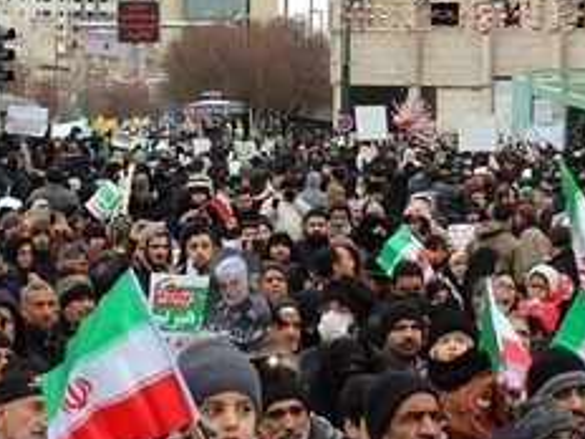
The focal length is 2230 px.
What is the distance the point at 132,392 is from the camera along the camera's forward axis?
5936 millimetres

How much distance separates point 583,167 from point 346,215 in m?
15.2

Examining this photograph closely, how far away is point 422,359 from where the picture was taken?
9059 mm

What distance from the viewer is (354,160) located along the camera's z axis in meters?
34.4

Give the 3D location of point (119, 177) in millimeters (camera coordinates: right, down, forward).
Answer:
(-1755, -424, 22712)

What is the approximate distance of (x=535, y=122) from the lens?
149 ft

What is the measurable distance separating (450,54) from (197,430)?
66062mm

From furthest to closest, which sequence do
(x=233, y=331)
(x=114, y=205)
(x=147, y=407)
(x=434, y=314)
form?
1. (x=114, y=205)
2. (x=233, y=331)
3. (x=434, y=314)
4. (x=147, y=407)

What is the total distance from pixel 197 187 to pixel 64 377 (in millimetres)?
13784

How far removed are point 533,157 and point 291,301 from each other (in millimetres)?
23705

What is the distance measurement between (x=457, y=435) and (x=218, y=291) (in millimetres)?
4541

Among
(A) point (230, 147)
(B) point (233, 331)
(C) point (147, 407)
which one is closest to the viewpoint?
(C) point (147, 407)

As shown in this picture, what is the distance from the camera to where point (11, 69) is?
2498 centimetres

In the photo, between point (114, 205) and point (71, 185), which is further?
point (71, 185)

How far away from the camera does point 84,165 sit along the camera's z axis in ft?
91.9

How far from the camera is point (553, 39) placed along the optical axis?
69.8 metres

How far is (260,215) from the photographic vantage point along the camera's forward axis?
59.7 ft

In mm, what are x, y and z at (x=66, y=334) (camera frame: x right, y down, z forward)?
(-1104, 560, 10987)

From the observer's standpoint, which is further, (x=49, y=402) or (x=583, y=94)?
(x=583, y=94)

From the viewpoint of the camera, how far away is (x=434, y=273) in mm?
13748

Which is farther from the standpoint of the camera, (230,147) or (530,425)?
(230,147)

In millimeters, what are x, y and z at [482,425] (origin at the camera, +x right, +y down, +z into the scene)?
(624, 672, 7320)

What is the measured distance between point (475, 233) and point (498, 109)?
37592 mm
